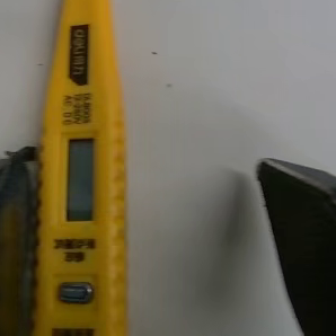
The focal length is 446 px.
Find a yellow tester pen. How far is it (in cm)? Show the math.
Location: (80, 167)
Endpoints: (41, 155), (125, 155)
Size in the image = 125 − 41 = 84 px
True size ≈ 1.8 cm
Distance = focal length × true size ÷ size in the image = 446 × 1.8 ÷ 84 = 9.6 cm
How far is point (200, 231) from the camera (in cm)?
9.9
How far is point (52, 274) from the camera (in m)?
0.087
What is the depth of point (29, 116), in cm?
10.3
